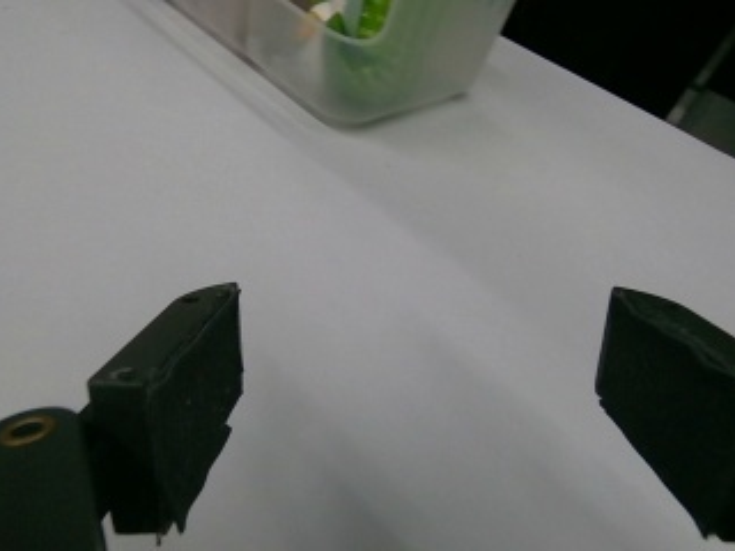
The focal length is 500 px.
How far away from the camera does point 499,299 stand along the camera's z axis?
0.672ft

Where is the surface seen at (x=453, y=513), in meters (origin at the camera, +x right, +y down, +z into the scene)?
(0.024, 0.067, 0.141)

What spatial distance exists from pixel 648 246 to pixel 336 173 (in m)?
0.164

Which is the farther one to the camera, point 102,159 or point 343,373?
point 102,159

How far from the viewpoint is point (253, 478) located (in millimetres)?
137

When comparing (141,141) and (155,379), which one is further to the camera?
(141,141)

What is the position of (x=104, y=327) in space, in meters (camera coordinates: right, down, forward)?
(-0.085, 0.017, 0.161)

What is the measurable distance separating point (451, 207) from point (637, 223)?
10.8cm

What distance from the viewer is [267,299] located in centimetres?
18.2

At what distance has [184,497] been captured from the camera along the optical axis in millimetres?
72

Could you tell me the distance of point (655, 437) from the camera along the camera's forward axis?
0.271ft

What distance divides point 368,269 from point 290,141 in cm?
9.2

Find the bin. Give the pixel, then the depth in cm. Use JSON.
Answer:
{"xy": [391, 70], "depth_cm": 25.2}

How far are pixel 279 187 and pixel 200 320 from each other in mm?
154

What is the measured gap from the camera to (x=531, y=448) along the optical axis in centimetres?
15.9

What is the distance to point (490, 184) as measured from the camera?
263mm

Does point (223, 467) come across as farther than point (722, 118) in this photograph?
No

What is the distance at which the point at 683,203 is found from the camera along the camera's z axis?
295mm
